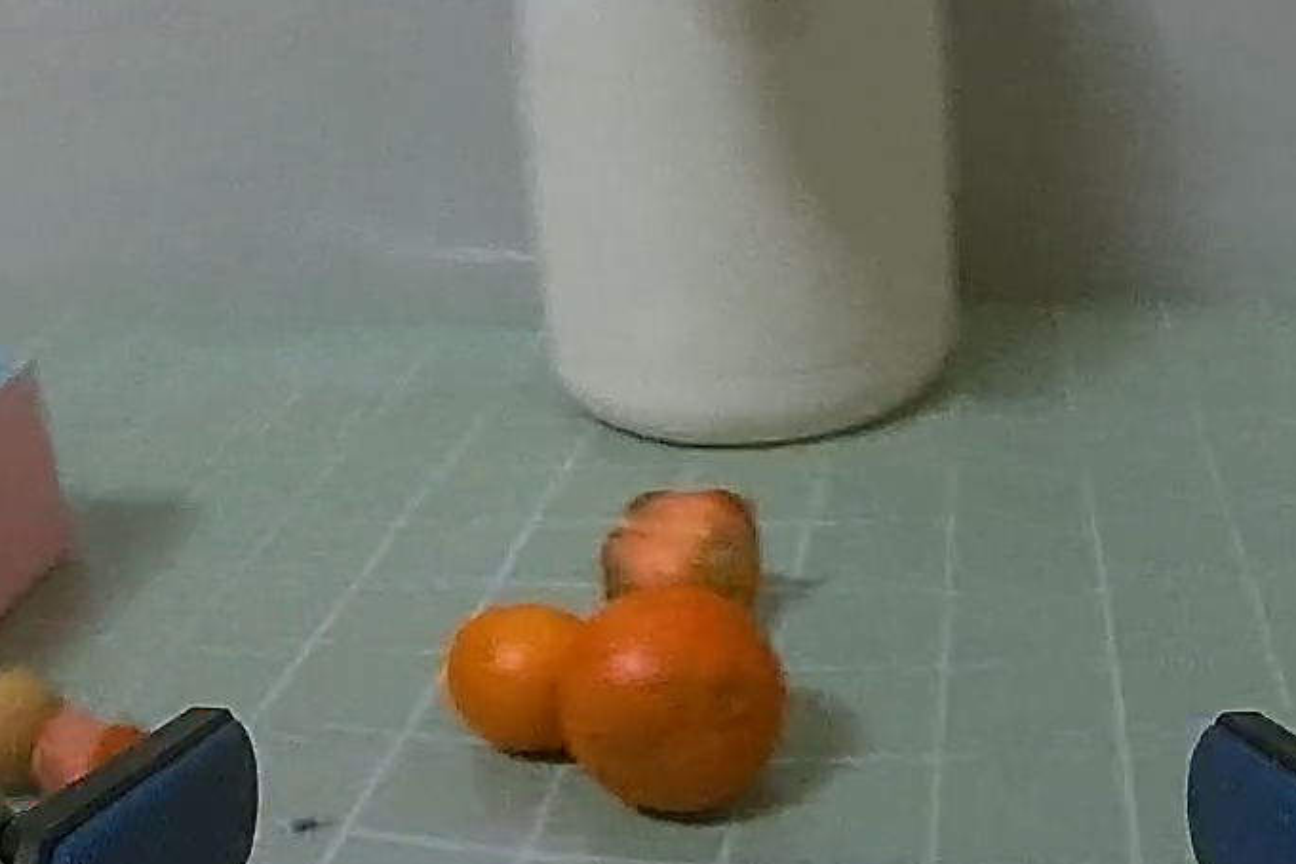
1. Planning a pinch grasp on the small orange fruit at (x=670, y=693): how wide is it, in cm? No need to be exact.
4
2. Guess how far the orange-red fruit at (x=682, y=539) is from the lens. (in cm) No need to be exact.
30
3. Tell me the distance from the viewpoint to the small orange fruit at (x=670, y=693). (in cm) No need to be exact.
25
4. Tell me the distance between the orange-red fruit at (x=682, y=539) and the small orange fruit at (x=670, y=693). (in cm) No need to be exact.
6
